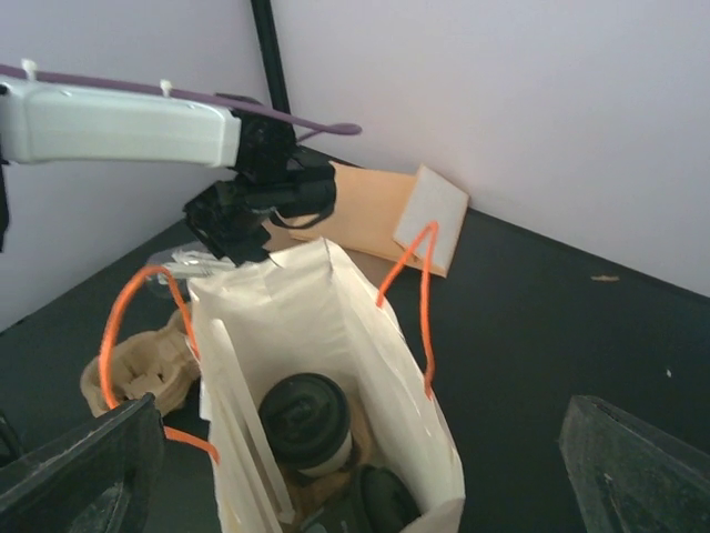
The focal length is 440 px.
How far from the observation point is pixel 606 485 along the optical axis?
8.0 centimetres

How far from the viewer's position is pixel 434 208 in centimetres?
73.6

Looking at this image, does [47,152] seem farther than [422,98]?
No

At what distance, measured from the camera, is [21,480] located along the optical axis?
0.062 m

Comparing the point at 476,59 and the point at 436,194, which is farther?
the point at 436,194

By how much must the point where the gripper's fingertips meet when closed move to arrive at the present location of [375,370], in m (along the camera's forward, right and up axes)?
(0.273, 0.018, -0.054)

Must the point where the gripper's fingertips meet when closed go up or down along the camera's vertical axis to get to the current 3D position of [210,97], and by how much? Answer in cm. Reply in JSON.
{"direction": "up", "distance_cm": 19.3}

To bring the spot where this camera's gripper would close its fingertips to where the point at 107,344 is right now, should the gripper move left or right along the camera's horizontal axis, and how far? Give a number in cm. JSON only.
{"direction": "left", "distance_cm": 10.9}

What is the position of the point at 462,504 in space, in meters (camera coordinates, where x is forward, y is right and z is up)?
(0.209, 0.054, -0.115)

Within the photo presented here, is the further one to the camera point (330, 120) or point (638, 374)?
point (330, 120)

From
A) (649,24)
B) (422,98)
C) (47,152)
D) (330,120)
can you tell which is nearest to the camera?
(47,152)

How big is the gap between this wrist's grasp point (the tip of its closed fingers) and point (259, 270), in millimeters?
251

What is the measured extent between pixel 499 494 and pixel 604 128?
482 mm

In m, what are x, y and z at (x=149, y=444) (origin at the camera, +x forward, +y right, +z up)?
(0.089, -0.042, -0.036)

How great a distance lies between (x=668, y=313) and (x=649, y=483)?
2.163 feet

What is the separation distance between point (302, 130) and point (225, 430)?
2.748 ft

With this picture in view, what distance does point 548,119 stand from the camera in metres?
0.621

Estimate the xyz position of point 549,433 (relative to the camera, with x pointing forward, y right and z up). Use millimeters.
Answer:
(491, 227, -189)

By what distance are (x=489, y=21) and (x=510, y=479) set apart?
0.581 metres

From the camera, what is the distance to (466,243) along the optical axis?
28.62 inches

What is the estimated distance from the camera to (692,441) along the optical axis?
47.2cm

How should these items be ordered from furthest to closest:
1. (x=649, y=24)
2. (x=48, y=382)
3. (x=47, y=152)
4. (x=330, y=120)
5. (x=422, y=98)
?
(x=330, y=120)
(x=422, y=98)
(x=48, y=382)
(x=649, y=24)
(x=47, y=152)

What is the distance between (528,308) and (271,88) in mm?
706

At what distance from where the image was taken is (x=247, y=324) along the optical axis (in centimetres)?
36.3

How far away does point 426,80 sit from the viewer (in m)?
0.714

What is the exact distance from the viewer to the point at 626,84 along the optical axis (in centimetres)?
53.4

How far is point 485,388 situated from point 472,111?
430 millimetres
